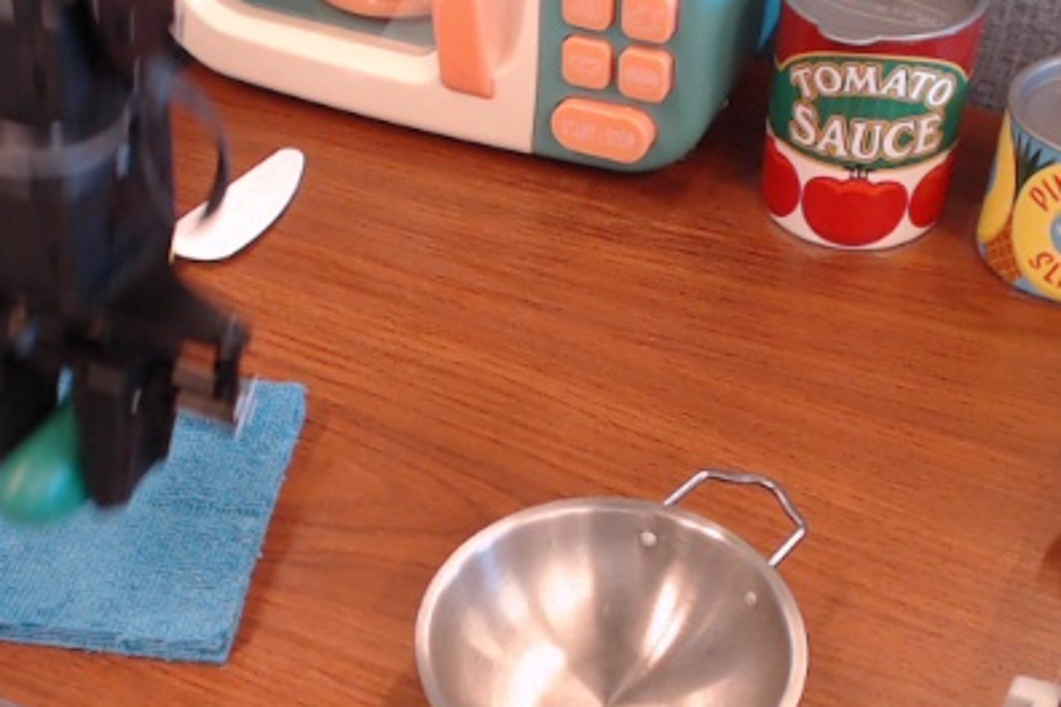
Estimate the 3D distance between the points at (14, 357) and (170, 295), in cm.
5.4
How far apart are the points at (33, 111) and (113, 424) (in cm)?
8.2
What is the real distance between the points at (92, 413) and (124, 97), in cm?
7.8
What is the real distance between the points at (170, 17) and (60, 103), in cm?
3.9
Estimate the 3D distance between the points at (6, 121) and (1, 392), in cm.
8.5
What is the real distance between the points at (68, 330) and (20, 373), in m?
0.027
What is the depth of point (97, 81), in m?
0.362
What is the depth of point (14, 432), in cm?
43.2
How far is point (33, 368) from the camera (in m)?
0.430
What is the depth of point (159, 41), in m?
0.371
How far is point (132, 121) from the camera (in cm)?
38.1
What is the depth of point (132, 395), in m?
0.396
